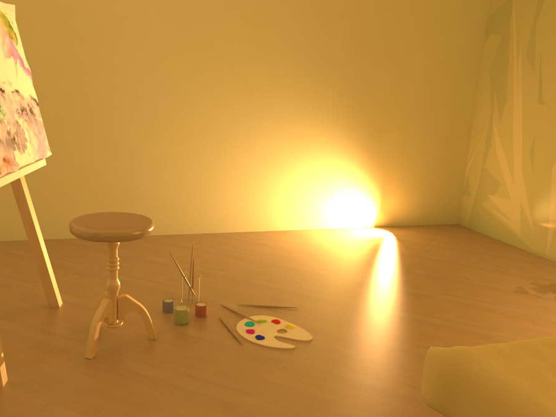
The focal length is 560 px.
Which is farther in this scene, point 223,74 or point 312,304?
point 223,74

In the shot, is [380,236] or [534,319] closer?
[534,319]

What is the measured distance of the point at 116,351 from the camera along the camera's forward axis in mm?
2367

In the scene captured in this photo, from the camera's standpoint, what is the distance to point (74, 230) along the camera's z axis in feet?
7.29

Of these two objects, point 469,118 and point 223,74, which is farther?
point 469,118

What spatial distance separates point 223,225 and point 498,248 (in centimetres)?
217

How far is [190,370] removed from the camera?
7.38ft

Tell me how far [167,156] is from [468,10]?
2.76 m

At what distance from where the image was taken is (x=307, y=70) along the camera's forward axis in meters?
4.26

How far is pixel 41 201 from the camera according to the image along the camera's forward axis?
12.5ft

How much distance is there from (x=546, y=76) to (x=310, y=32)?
1.79 meters

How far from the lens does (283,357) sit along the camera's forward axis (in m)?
2.41

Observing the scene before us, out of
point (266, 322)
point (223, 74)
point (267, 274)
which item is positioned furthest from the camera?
point (223, 74)

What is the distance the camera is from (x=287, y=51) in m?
4.17

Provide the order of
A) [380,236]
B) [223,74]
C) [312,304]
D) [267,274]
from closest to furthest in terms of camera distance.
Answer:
[312,304]
[267,274]
[223,74]
[380,236]

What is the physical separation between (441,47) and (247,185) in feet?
6.54

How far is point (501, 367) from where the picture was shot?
5.08 ft

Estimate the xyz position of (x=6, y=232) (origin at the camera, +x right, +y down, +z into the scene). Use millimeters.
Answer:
(-1847, 164, 3763)

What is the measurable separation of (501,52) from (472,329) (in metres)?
2.72

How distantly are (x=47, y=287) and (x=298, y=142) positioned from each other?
2288mm

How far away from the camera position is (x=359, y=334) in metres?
2.68

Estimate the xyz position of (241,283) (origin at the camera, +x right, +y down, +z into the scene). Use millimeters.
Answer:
(-212, 443, 3254)

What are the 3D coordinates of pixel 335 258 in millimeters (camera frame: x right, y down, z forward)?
(396, 349, 3843)
